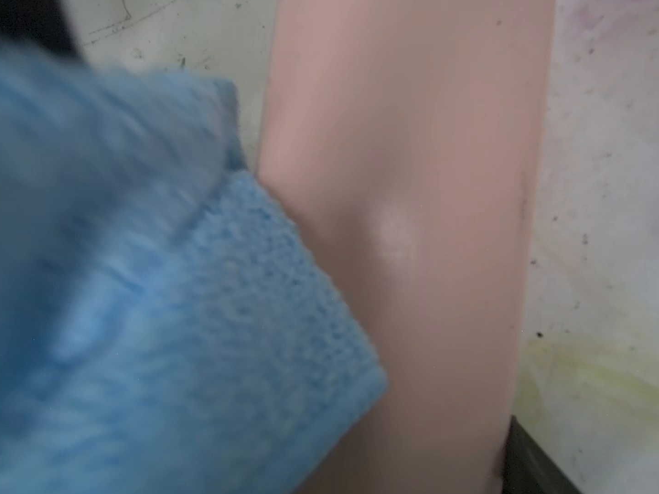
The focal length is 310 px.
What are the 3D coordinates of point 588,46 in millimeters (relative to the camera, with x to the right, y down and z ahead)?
(81, -58, 87)

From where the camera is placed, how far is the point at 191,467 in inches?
2.09

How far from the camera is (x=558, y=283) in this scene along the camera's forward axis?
3.42 inches

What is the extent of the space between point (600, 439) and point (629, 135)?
83 mm

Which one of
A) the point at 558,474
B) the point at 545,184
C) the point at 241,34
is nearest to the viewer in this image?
the point at 558,474

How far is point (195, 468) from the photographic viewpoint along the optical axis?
53 mm

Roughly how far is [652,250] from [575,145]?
0.117 feet

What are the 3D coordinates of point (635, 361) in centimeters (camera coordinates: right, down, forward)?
(8.6, 3.0, 7.7)

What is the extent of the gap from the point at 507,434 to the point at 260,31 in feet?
0.58

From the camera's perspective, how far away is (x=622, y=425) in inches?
3.04

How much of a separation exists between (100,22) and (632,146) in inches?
11.12

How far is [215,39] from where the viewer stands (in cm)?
16.2

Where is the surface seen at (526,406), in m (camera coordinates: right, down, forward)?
(0.061, 0.046, 0.088)

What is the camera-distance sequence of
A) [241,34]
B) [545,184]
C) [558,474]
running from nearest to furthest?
1. [558,474]
2. [545,184]
3. [241,34]

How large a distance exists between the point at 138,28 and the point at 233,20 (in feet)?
0.24

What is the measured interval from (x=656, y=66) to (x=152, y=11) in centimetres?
23.3

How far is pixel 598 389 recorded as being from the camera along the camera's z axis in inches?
3.16

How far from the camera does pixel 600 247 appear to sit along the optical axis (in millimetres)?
82

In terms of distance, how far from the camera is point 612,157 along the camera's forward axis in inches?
3.26

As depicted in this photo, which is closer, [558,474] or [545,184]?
[558,474]

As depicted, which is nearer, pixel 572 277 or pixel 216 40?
pixel 572 277

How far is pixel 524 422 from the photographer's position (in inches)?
3.48

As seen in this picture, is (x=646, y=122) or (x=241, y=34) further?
(x=241, y=34)
